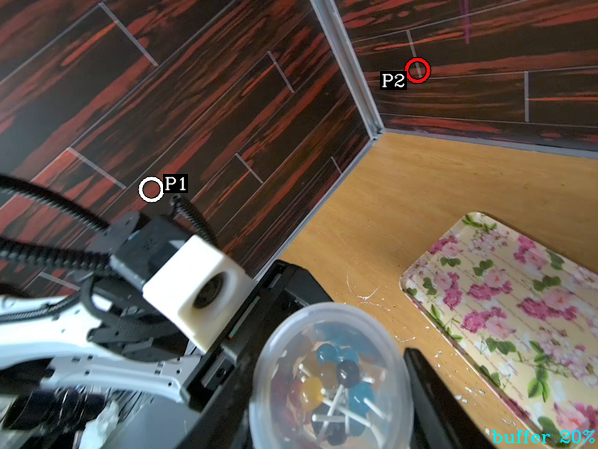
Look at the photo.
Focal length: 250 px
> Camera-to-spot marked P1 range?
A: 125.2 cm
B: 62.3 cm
B
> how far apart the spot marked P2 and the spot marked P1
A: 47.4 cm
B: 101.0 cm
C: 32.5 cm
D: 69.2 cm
D
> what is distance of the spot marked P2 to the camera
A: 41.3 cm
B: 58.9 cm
B
